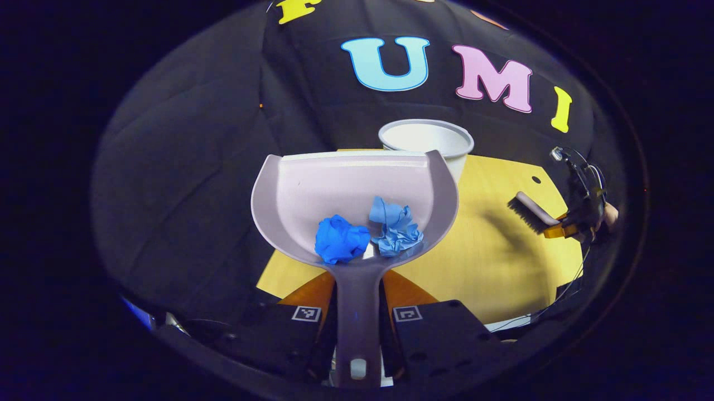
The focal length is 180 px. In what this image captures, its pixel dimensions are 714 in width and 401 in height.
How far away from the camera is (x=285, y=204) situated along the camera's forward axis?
17.2cm

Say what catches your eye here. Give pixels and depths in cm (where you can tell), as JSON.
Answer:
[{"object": "dustpan", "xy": [313, 184], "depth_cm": 17.7}, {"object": "dark blue crumpled wad", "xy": [340, 239]}, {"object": "desktop", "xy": [491, 267]}, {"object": "white ribbed garbage bin", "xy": [427, 140]}, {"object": "light blue crumpled wad", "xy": [394, 227], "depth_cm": 15.0}]

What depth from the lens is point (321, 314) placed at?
0.231 ft

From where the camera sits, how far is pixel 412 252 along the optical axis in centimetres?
12.8

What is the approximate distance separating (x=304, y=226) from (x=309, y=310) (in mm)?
101

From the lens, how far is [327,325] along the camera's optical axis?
6.6 cm

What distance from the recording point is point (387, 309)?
0.079m

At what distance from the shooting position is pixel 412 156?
174 mm

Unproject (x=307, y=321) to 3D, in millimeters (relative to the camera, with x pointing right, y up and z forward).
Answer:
(-23, -62, 63)

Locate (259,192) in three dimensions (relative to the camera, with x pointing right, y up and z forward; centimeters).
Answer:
(-9.2, 1.2, 15.2)

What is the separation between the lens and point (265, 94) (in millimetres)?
359

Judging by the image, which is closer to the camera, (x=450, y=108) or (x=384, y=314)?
(x=384, y=314)

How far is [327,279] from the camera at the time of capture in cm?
11.5

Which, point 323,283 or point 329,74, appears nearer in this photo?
point 323,283

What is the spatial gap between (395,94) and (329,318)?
44.0cm

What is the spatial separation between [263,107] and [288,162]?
1.302ft

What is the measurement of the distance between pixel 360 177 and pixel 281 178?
0.283 ft

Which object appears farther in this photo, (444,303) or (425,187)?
(425,187)
